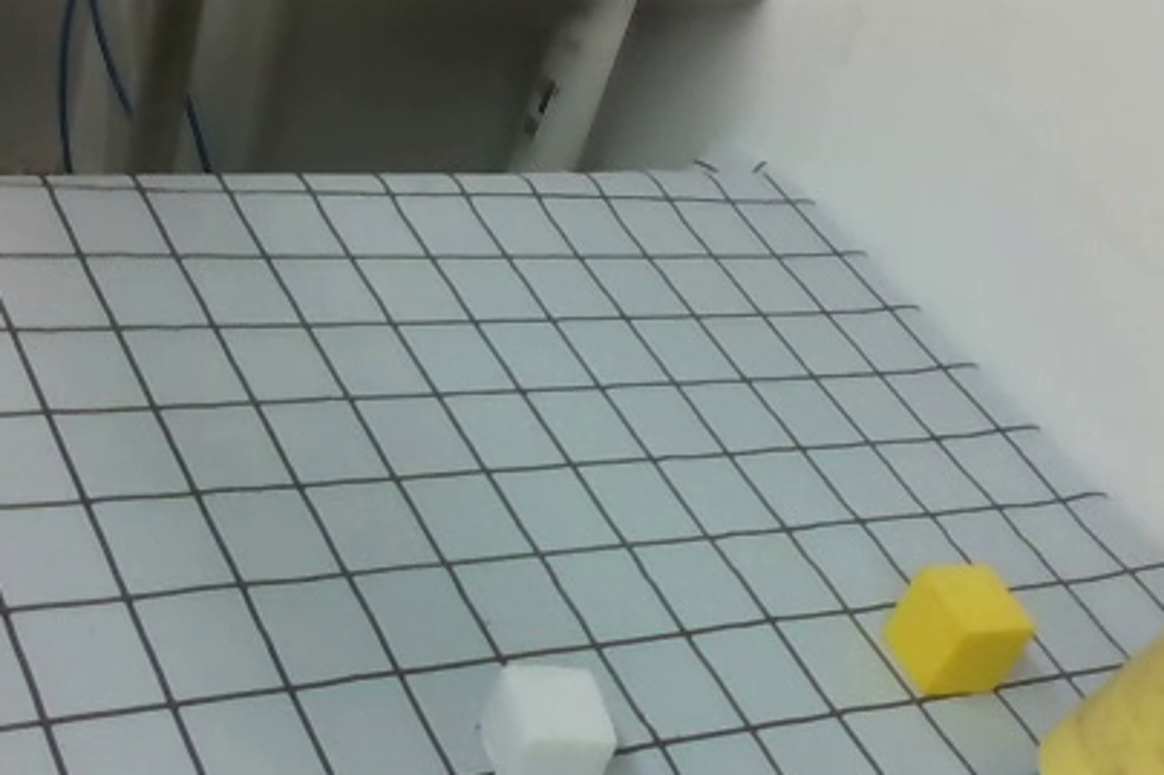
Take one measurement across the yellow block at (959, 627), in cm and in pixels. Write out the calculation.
Real size ≈ 4.7 cm
Endpoints: (904, 669), (1008, 591)
Size in the image = √((1008 - 904)² + (669 - 591)²) = 130 px
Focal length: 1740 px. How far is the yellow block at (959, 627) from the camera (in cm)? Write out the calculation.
Depth = focal length × real size / size in the image = 1740 × 4.7 / 130 = 62.9 cm
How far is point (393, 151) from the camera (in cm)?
100.4
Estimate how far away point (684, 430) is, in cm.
71.8
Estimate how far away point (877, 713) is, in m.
0.627
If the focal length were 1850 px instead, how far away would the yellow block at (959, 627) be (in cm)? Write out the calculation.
Depth = focal length × real size / size in the image = 1850 × 4.7 / 130 = 66.9 cm
